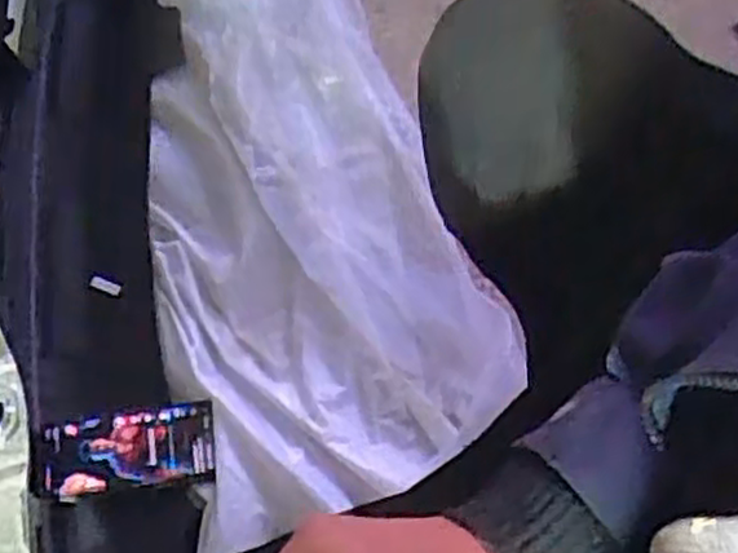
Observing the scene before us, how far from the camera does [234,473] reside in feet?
2.701

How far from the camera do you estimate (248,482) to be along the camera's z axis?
820mm

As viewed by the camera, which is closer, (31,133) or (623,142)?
(623,142)

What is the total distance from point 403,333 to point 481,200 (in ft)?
1.173

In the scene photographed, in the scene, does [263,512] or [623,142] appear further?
[263,512]

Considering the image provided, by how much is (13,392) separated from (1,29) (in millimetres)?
797

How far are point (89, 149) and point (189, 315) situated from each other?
9.48 inches

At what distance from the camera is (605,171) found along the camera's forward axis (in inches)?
21.81

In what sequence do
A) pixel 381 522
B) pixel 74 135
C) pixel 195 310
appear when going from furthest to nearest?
1. pixel 74 135
2. pixel 195 310
3. pixel 381 522

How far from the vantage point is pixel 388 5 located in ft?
3.664

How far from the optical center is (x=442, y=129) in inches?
21.81

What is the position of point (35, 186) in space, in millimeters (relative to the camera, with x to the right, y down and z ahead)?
(-330, -89, 915)

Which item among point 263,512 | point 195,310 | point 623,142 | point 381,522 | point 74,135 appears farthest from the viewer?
point 74,135

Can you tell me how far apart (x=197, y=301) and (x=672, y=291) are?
594 millimetres

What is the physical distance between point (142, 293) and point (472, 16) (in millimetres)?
516

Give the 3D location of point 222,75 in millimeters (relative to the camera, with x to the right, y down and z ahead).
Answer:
(-163, -224, 1032)

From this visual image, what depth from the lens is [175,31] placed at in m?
1.097

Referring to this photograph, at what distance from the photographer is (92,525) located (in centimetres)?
80.5

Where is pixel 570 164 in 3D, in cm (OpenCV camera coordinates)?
(11.9, -6.6, 55.5)

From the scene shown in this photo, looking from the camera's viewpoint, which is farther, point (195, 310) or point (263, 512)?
point (195, 310)

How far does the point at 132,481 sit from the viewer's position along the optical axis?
818 millimetres

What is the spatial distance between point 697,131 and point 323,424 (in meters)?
0.439

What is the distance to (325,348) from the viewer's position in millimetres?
885
